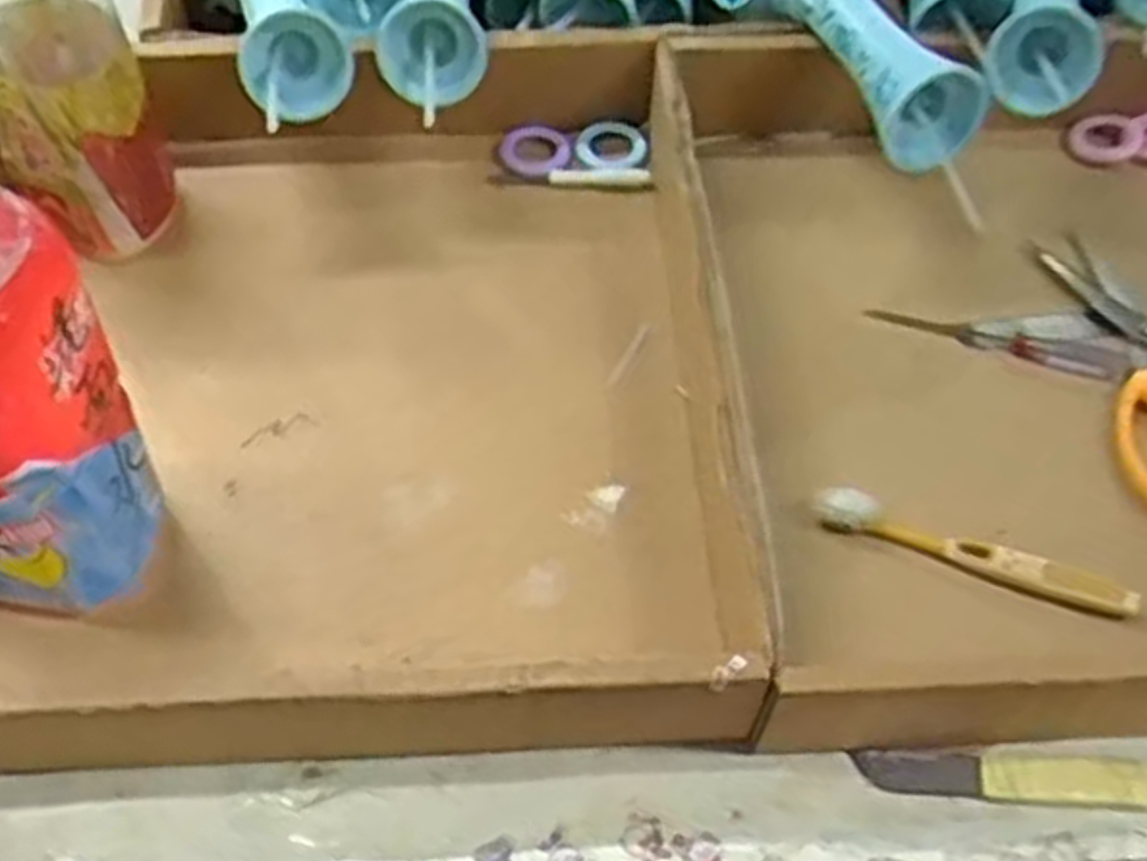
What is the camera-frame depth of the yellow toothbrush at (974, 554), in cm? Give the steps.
Edges: (814, 500), (1141, 608)
True size across the view ≈ 14.7 cm
Size in the image = sqrt((1141 - 814)^2 + (608 - 500)^2) = 344 px
Focal length ≈ 1270 px
Distance = focal length * true size / size in the image = 1270 * 14.7 / 344 = 54.3 cm
